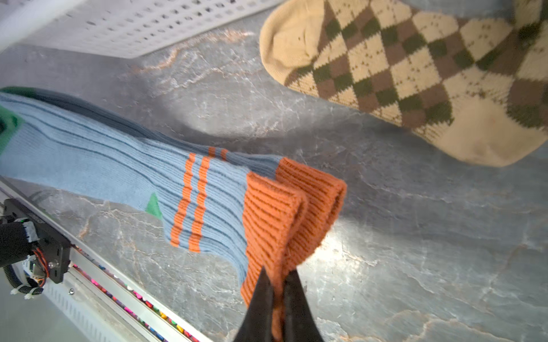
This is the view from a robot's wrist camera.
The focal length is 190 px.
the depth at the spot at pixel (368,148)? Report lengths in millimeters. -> 146mm.
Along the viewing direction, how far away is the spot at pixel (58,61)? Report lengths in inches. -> Estimated at 11.1in.
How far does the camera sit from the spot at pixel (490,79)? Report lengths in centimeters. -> Roughly 11.4cm from the viewpoint.
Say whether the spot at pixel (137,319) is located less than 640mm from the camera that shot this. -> Yes.
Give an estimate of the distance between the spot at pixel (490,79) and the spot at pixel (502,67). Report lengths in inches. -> My estimate is 0.3in.
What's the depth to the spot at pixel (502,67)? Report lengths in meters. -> Roughly 0.112m.
